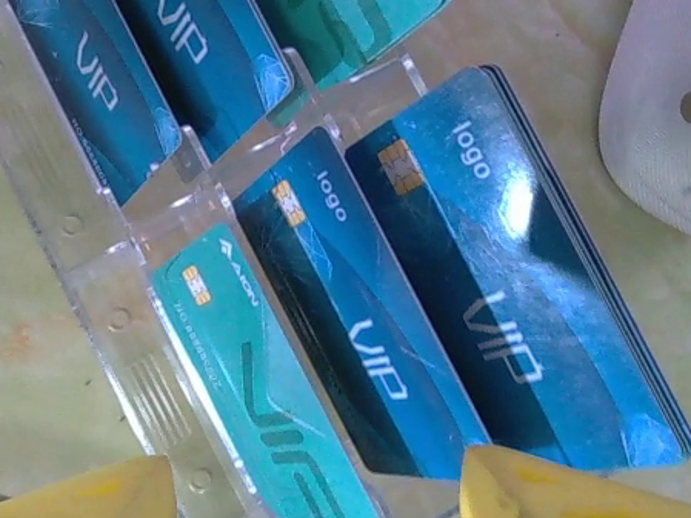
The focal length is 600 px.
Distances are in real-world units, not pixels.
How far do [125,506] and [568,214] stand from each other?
91mm

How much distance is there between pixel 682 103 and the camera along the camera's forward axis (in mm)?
206

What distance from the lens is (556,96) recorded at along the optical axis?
0.248 meters

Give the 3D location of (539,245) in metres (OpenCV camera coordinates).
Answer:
(0.038, -0.003, 0.121)

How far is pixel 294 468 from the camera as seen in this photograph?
16.1 centimetres

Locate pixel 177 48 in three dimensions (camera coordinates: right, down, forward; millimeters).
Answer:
(-42, -53, 146)

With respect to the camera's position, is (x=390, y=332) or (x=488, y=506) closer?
(x=488, y=506)

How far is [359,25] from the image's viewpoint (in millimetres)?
128

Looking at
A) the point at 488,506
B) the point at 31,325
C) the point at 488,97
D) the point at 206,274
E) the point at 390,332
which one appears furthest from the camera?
the point at 31,325

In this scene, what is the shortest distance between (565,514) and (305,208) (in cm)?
8.9

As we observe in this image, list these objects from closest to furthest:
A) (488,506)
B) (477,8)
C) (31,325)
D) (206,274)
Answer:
(488,506) → (206,274) → (31,325) → (477,8)

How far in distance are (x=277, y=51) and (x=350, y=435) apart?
100mm

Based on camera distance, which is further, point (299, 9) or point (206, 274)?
point (206, 274)

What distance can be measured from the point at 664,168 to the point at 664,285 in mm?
55

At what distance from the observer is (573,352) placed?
0.124m

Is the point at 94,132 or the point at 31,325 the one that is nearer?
the point at 94,132

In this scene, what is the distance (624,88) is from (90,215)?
8.20 inches

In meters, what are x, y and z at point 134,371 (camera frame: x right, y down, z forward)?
(-0.073, 0.039, 0.203)

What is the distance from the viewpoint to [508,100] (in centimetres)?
11.6

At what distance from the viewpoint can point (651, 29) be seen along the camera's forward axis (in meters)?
0.233

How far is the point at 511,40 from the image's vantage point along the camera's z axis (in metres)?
0.246

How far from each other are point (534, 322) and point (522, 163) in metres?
0.033

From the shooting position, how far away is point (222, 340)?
16.3cm
